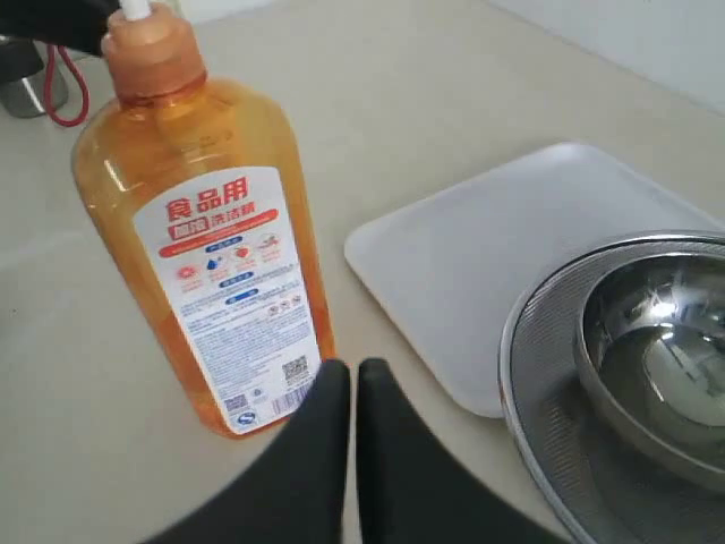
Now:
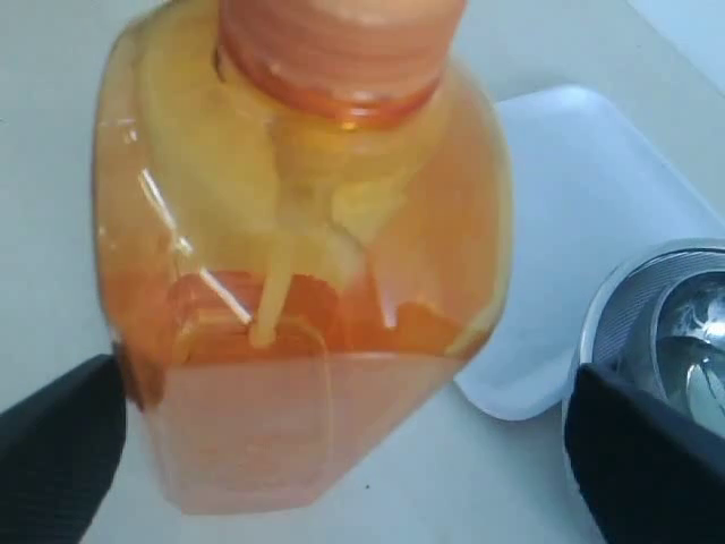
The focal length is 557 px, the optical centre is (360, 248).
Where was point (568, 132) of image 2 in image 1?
[555, 180]
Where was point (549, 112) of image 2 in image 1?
[537, 168]
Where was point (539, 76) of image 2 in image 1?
[528, 142]
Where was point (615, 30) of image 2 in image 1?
[604, 87]
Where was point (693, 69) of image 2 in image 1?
[689, 100]
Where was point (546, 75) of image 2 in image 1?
[534, 139]
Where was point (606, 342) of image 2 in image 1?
[551, 332]
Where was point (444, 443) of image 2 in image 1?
hidden
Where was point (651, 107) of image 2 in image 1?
[643, 142]
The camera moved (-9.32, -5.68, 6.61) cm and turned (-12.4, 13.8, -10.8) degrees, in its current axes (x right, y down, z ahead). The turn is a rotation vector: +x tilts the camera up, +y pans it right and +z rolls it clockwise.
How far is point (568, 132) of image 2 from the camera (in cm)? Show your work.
Same point in image 1: (555, 180)
Lens distortion: small
Corrected for the turn = (555, 180) rotated by (12.4, -13.8, 10.8) degrees = (439, 86)
Parallax in x = 439 - 568 = -129 px
Pixels from centre = 439 - 360 = 79 px
Depth = (focal length * move right - pixels from centre * move ahead) / parallax = (557 * (-9.32) - 79 * 6.61) / (-129) = (-5191.24 - 522.19) / (-129) = -5713.43 / (-129) = 44.3 cm
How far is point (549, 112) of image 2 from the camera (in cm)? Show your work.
Same point in image 1: (537, 168)
Lens distortion: small
Corrected for the turn = (537, 168) rotated by (12.4, -13.8, 10.8) degrees = (426, 69)
Parallax in x = 426 - 549 = -123 px
Pixels from centre = 426 - 360 = 66 px
Depth = (focal length * move right - pixels from centre * move ahead) / parallax = (557 * (-9.32) - 66 * 6.61) / (-123) = (-5191.24 - 436.26) / (-123) = -5627.5 / (-123) = 45.8 cm
